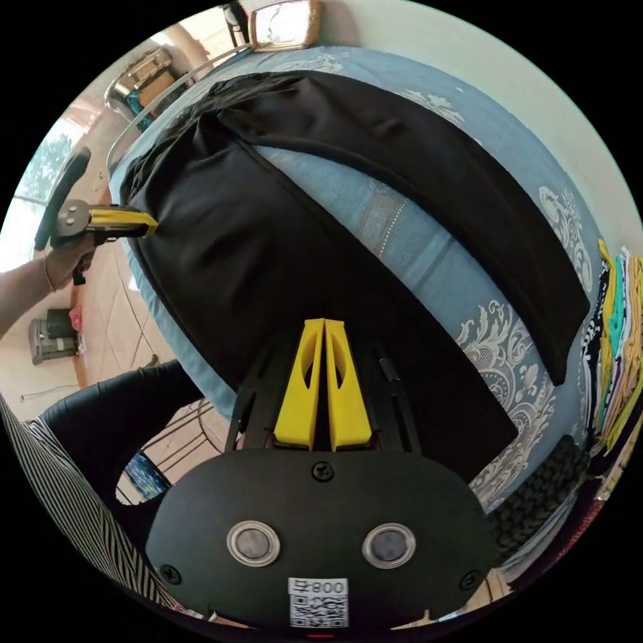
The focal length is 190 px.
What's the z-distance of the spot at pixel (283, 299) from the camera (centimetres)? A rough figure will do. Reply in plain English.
The distance from the camera to the spot at pixel (283, 299) is 19 cm.
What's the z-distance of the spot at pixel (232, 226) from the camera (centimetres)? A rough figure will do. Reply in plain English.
The distance from the camera to the spot at pixel (232, 226) is 20 cm.
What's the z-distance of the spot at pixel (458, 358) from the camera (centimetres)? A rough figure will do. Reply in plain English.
The distance from the camera to the spot at pixel (458, 358) is 17 cm.
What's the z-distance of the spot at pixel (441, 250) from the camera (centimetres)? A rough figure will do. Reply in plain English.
The distance from the camera to the spot at pixel (441, 250) is 18 cm.
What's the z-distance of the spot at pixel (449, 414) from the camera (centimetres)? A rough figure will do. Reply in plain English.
The distance from the camera to the spot at pixel (449, 414) is 17 cm.
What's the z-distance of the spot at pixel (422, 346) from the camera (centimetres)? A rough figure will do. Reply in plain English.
The distance from the camera to the spot at pixel (422, 346) is 18 cm.
